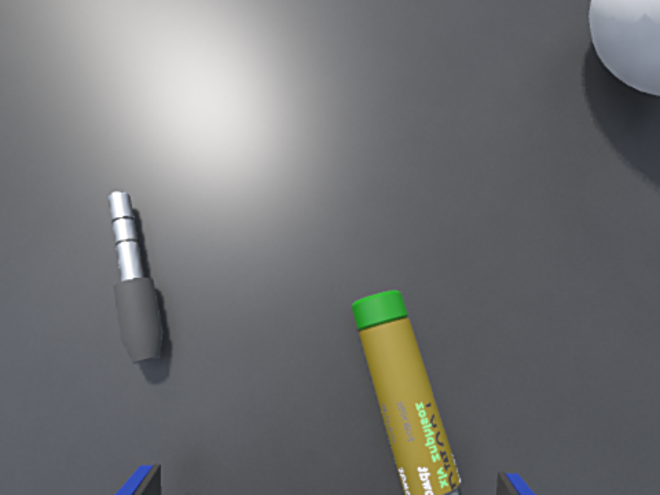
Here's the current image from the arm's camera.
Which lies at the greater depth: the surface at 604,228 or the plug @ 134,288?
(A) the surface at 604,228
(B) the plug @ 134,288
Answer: A
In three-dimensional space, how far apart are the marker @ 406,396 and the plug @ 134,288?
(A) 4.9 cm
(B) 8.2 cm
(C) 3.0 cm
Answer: B
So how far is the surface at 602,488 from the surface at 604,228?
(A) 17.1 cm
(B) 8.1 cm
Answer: B
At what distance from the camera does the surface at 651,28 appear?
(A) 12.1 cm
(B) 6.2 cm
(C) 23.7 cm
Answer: A
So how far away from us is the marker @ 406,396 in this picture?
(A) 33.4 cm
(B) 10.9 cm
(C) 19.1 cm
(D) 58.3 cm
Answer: B
